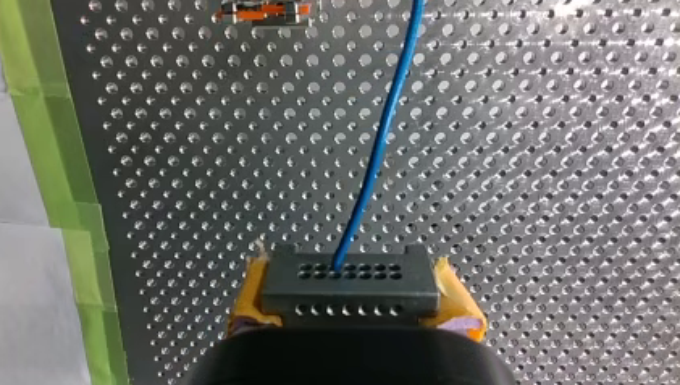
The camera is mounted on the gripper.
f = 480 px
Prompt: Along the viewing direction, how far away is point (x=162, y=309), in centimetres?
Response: 47.0 cm.

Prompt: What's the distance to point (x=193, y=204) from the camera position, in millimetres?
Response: 424 mm.

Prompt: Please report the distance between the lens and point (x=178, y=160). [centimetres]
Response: 40.9 cm.

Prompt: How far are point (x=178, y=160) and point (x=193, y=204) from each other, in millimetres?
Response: 40 mm.

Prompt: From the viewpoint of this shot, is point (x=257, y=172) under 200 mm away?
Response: No.

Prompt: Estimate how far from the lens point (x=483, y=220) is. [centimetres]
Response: 41.4 cm.

